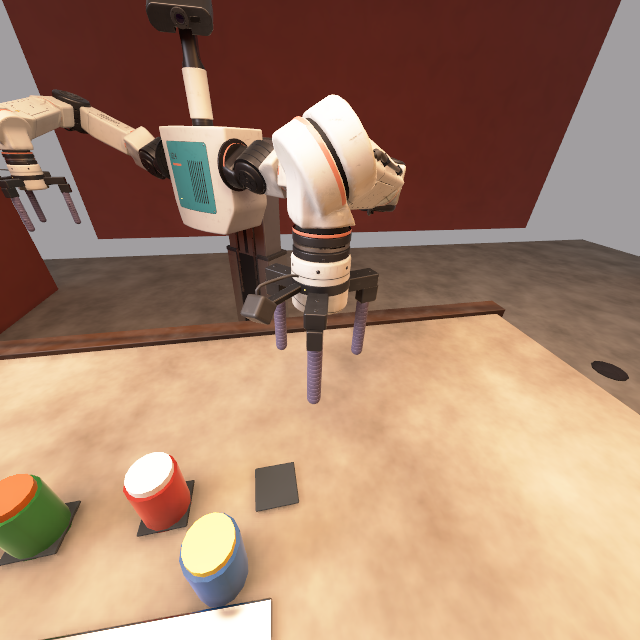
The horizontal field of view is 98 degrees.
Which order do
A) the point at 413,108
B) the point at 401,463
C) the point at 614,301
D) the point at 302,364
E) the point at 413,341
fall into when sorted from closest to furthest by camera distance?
the point at 401,463 → the point at 302,364 → the point at 413,341 → the point at 614,301 → the point at 413,108

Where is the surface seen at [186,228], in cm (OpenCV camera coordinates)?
(-201.8, -138.3, 418.2)

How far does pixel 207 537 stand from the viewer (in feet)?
0.685

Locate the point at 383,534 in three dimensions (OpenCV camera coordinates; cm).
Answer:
(6.2, 21.0, 27.1)

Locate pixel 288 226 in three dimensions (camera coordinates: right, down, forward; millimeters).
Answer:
(-509, -1511, 4472)

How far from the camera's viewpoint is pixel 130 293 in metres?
2.661

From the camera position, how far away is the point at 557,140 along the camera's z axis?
4.616 metres

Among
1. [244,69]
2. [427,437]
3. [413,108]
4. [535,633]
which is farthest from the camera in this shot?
[413,108]

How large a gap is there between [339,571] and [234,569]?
0.097 metres

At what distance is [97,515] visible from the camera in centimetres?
27.8

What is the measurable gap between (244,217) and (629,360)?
2.823 metres

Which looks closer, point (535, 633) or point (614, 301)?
point (535, 633)

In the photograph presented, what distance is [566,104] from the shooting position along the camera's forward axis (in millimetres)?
4342

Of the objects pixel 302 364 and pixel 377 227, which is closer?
pixel 302 364

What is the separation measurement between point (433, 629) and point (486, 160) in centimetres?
583.5

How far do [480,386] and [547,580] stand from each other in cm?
24.1

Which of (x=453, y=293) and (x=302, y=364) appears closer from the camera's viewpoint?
(x=302, y=364)

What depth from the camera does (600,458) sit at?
0.346 meters

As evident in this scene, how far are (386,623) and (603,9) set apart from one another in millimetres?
6891

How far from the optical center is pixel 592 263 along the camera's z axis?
3.783m

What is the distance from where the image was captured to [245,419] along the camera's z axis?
37.8cm

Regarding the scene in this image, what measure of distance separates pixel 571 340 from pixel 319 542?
110.63 inches

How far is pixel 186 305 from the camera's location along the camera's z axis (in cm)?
250.1
